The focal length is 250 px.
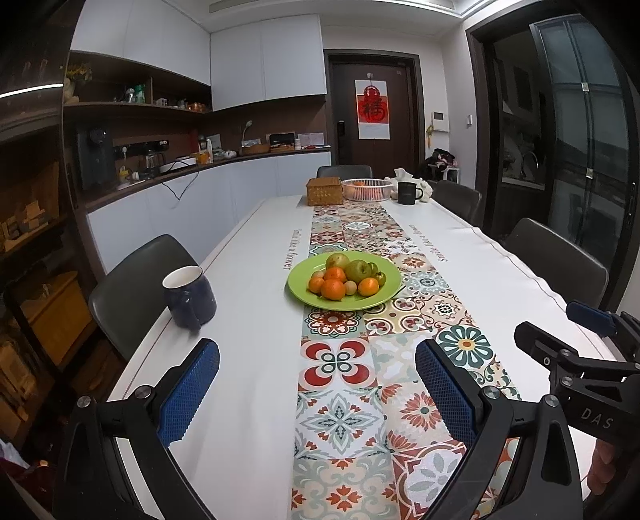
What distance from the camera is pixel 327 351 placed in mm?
335

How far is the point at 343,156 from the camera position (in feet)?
7.73

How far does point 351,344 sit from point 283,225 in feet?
1.98

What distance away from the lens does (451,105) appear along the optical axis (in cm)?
175.0

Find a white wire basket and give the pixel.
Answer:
(367,189)

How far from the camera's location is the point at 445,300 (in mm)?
412

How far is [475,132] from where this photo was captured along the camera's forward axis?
59.61 inches

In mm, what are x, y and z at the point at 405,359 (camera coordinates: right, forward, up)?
(120, 308, -120)

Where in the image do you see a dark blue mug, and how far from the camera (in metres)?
[189, 295], 0.361 metres

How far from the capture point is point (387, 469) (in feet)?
0.59

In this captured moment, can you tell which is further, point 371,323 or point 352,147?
point 352,147

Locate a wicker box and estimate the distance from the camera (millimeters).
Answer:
[324,190], 1037 millimeters

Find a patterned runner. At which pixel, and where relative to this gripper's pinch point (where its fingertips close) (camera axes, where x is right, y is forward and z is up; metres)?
(352,400), offset (0.042, 0.131, -0.117)

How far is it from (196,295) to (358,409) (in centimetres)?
30.2

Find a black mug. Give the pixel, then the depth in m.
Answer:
(407,193), 1.004 m

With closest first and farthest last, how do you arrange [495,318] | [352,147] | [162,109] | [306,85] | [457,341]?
[457,341] < [495,318] < [162,109] < [306,85] < [352,147]

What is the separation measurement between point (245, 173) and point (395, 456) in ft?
7.28

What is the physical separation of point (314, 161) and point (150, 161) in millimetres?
1332

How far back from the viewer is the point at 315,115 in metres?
1.99

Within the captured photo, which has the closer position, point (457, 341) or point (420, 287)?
point (457, 341)

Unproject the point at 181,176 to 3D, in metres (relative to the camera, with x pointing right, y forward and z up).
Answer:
(-0.796, 1.207, 0.561)

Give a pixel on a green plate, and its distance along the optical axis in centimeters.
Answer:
(297, 289), 44.7 centimeters

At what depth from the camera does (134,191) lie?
2.767 ft
